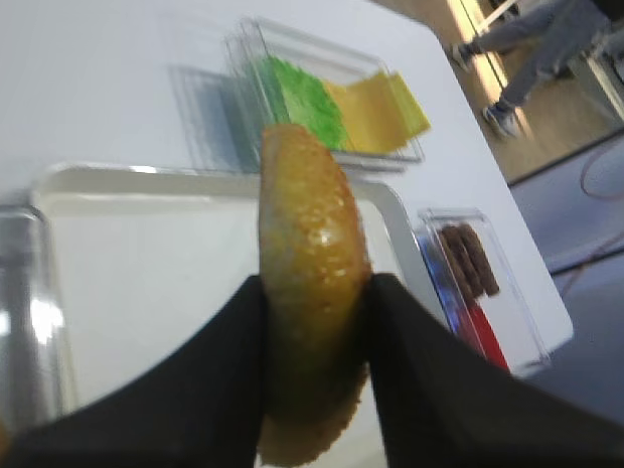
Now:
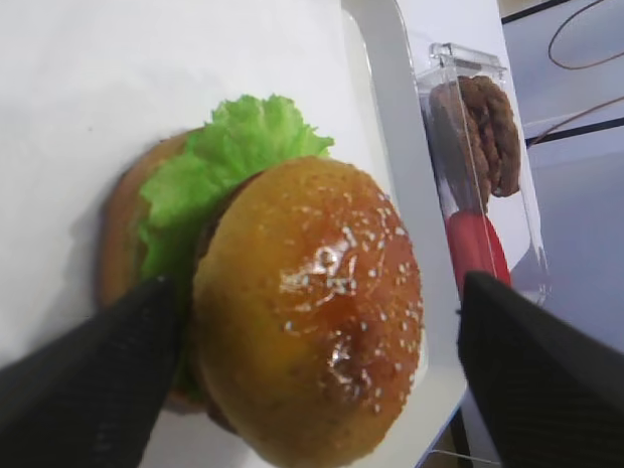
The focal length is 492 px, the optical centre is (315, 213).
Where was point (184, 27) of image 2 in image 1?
hidden
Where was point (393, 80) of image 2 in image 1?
[400, 232]
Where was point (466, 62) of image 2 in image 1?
[446, 216]
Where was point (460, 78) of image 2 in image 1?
[445, 226]
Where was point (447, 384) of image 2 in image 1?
hidden
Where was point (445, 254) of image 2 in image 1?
hidden
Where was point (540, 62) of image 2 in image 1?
[583, 195]
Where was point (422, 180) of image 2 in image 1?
[426, 289]
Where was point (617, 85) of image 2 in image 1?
out of view
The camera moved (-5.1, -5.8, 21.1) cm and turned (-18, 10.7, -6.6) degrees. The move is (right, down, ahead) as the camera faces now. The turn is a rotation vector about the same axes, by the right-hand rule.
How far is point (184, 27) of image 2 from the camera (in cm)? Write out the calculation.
Same point in image 1: hidden, so can't triangulate
Depth ≈ 19.3 cm
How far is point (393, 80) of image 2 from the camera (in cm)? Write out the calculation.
Same point in image 1: (400, 232)
Lens distortion: small
Corrected for the turn = (400, 232) rotated by (18, -10.7, 6.6) degrees = (314, 79)
Parallax in x = 314 - 393 = -79 px
Pixels from centre = 314 - 315 = -1 px
Depth = (focal length * move right - pixels from centre * move ahead) / parallax = (492 * (-5.1) - (-1) * 21.1) / (-79) = (-2509.2 - (-21.1)) / (-79) = -2488.1 / (-79) = 31.5 cm
